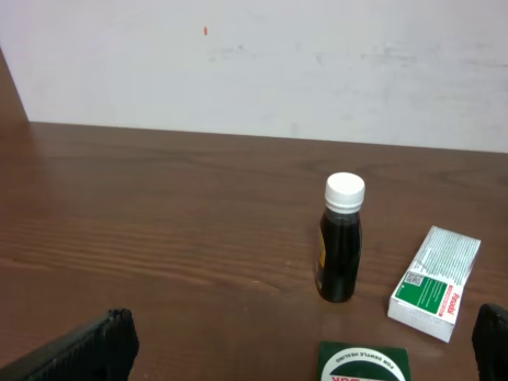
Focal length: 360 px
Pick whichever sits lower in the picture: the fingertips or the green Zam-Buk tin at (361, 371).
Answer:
the green Zam-Buk tin at (361, 371)
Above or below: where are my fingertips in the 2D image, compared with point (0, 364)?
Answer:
above
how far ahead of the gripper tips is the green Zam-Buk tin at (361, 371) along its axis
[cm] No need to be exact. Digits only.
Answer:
9
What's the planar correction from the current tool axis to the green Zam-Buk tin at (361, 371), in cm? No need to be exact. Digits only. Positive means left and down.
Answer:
-4, 13
